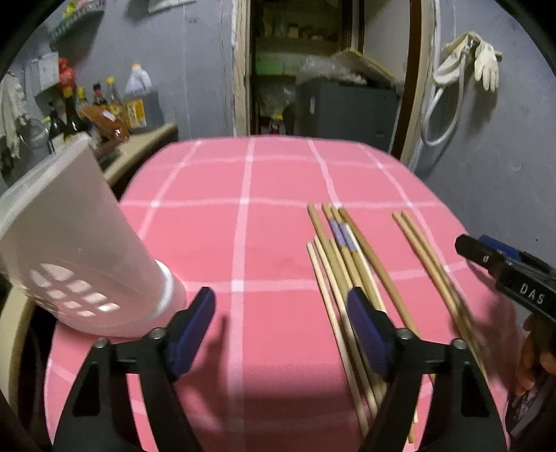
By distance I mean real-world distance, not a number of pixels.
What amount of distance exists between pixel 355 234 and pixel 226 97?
0.64 m

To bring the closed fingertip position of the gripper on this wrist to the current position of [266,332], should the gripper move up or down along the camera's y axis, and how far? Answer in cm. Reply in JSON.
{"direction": "down", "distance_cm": 3.1}

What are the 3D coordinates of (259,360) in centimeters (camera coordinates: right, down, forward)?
(-1.3, 8.0, 11.9)

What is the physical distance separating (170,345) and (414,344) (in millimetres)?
93

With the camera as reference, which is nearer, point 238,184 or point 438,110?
point 238,184

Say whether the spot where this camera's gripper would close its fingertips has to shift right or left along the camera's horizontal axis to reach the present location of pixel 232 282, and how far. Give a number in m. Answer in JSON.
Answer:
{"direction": "left", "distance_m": 0.036}

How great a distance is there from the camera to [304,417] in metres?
0.09

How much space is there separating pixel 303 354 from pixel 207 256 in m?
0.11

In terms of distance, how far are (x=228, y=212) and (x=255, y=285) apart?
8.8 cm

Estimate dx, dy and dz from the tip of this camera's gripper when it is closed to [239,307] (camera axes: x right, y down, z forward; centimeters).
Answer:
(-2.8, 1.8, 1.6)

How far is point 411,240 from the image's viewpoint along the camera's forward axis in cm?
19.8

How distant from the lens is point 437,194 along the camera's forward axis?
0.73 metres

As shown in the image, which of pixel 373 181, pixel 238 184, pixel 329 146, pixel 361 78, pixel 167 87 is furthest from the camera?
pixel 361 78

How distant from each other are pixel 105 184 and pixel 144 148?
0.48 m

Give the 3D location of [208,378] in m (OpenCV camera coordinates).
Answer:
(-0.045, 0.090, 0.107)

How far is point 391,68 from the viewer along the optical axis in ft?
2.80

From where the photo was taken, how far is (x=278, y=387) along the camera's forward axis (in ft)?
0.35

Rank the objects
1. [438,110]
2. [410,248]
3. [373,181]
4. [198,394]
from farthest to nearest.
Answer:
[438,110] > [373,181] > [410,248] > [198,394]

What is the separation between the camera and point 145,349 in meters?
0.06

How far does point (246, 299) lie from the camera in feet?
0.49

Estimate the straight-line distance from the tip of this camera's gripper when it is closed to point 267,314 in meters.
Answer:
0.03

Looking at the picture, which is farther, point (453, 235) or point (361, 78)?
point (361, 78)

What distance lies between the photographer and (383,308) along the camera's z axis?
0.471ft

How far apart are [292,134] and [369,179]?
141.4 cm

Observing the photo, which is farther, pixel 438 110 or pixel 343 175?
pixel 438 110

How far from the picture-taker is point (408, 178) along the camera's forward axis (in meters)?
0.30

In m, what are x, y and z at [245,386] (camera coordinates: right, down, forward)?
(-0.021, 0.092, 0.105)
